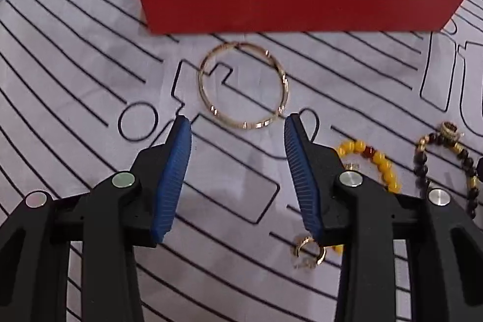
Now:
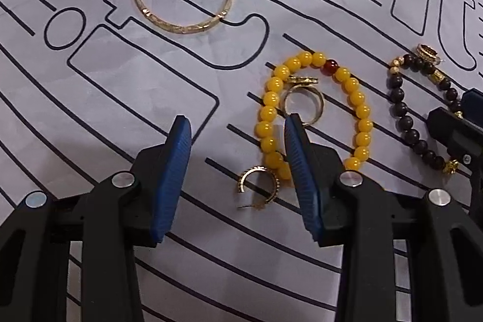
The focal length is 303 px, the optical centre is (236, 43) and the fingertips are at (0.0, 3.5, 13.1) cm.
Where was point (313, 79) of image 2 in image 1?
[355, 163]
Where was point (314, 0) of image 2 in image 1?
[355, 90]
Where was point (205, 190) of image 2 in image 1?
[269, 256]
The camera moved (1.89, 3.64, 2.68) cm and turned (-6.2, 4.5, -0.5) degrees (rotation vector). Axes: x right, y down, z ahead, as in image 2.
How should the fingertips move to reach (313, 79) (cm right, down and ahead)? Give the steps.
Match in image 1: (355, 163)
Lens distortion: too large to triangulate
Estimated depth ≈ 13.8 cm
Right of the camera = (x - centre x) * depth / focal length = (313 - 236) * 13.8 / 303 = 3.5 cm
Down from the camera = (y - centre y) * depth / focal length = (79 - 43) * 13.8 / 303 = 1.6 cm
Offset = (right, down, depth) - fingertips = (3.5, 1.6, 13.8) - (0.0, 3.5, 13.1) = (3.5, -1.9, 0.7) cm
If I closed now, would that point be between the fingertips? maybe
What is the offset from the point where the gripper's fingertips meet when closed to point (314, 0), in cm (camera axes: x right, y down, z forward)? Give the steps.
Match in image 1: (355, 90)
Lens distortion: too large to triangulate
Estimated depth ≈ 17.1 cm
Right of the camera ≈ 4.6 cm
Down from the camera ≈ -2.5 cm
Offset = (right, down, depth) - fingertips = (4.6, -2.5, 17.1) - (0.0, 3.5, 13.1) = (4.6, -6.0, 4.0) cm
If I closed now, would that point be between the fingertips? no
